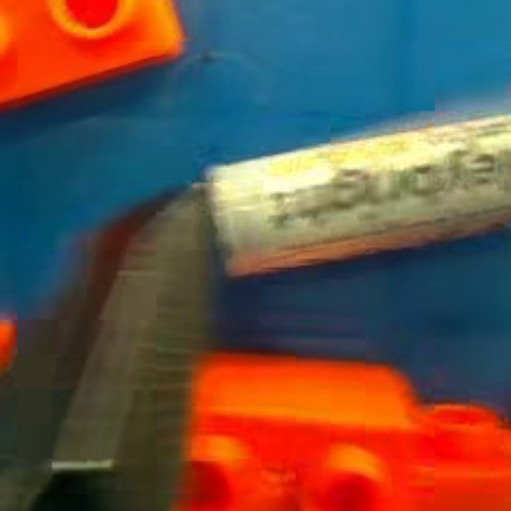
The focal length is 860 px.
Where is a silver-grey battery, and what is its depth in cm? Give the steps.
Position in the image: (331, 201)
Opposite edges: (405, 132), (425, 241)
Apparent size = sqrt((425 - 405)**2 + (241 - 132)**2) = 111 px
True size ~ 1.4 cm
Depth = focal length * true size / apparent size = 860 * 1.4 / 111 = 10.8 cm
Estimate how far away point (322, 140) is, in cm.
11.9
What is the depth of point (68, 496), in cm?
5.9
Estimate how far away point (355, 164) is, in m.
0.11
